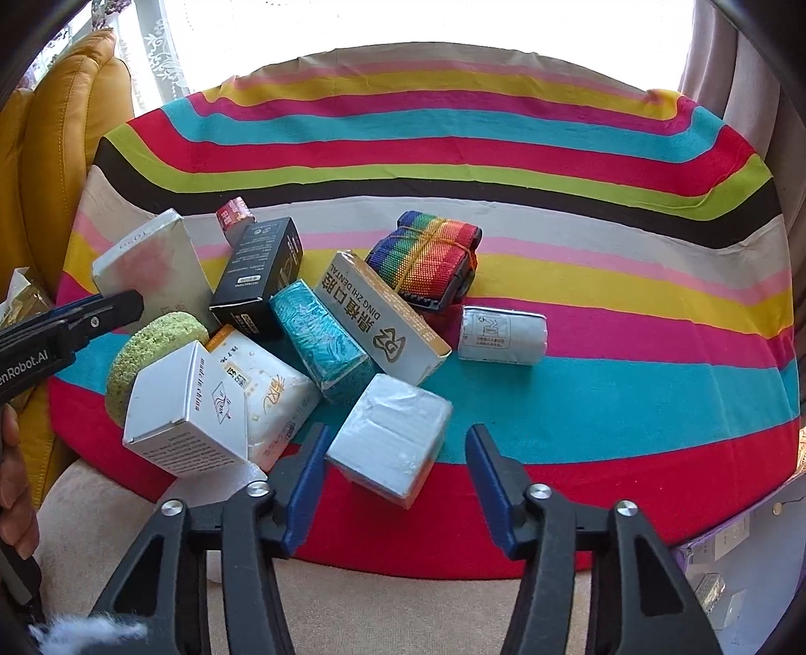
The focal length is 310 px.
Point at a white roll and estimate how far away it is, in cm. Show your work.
Position in the image: (504, 335)
Opposite edges: (500, 363), (505, 310)
Size in pixels = sqrt((505 - 500)^2 + (363 - 310)^2) = 53 px
Physical size: about 2.8 cm
Depth = focal length * physical size / size in pixels = 310 * 2.8 / 53 = 16.4 cm
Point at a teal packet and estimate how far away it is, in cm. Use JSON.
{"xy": [323, 338], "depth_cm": 14.8}
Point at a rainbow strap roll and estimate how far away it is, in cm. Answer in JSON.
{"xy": [428, 257], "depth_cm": 17.2}
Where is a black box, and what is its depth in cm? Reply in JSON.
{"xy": [262, 277], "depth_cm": 16.7}
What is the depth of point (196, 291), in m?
0.15
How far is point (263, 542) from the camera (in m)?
0.06
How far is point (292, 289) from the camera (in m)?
0.17
